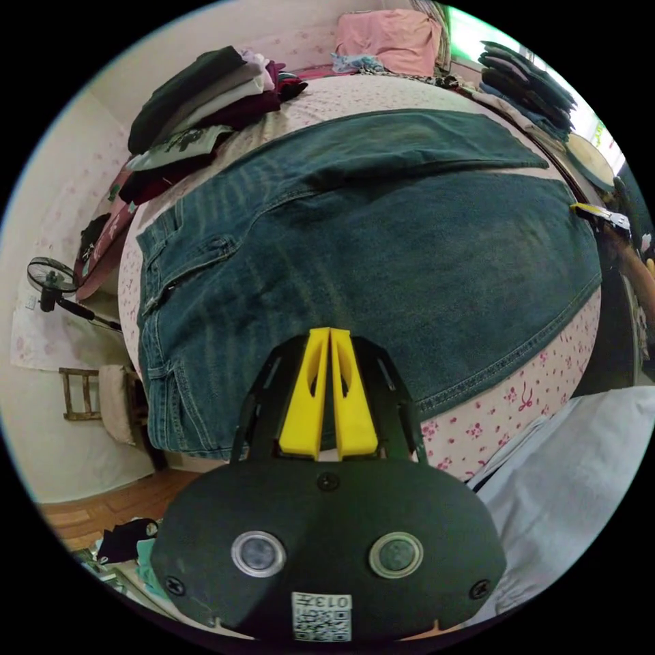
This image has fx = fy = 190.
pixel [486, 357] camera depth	15.9 cm.
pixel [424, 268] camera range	18.4 cm.
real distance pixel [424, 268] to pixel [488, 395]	15.5 cm.
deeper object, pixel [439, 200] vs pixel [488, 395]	Pixel [439, 200].
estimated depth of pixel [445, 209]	18.9 cm.
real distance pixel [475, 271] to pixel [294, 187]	22.6 cm.
